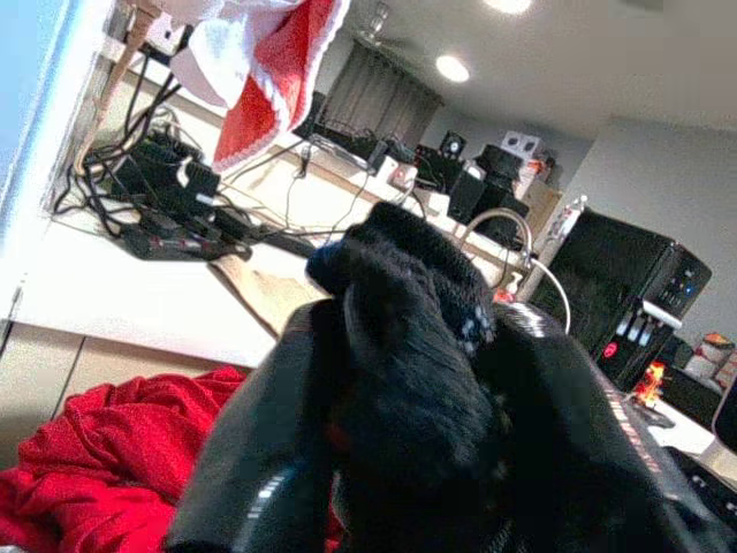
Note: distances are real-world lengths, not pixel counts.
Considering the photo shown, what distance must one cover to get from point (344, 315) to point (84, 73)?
0.188 metres

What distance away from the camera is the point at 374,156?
1025 millimetres

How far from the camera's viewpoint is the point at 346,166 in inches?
39.54

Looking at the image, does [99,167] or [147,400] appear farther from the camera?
[99,167]

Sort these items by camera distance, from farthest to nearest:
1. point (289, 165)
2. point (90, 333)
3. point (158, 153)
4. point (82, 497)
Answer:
point (289, 165), point (158, 153), point (90, 333), point (82, 497)

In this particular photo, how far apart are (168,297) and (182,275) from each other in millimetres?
85

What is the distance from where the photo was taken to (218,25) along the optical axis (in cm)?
27.0

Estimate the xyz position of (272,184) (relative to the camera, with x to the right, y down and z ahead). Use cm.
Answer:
(-21.4, -21.5, 98.3)

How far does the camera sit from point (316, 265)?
8.4 centimetres

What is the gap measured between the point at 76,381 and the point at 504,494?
532 mm

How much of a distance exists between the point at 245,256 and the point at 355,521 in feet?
2.525

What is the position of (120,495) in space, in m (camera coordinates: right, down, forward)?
(-0.159, 0.133, 0.289)

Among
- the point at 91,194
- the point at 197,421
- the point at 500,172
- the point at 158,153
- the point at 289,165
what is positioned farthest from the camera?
the point at 500,172

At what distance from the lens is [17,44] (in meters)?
0.169

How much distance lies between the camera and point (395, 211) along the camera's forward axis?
0.083 meters

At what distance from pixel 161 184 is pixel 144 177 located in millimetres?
28

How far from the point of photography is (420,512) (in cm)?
6.4

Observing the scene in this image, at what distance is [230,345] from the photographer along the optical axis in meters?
0.540

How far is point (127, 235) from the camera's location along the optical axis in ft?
2.007

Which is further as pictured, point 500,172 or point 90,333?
point 500,172

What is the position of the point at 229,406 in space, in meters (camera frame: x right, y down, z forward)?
(-0.021, 0.018, 0.067)

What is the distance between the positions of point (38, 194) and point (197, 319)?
357 millimetres

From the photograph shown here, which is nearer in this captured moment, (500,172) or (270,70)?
(270,70)
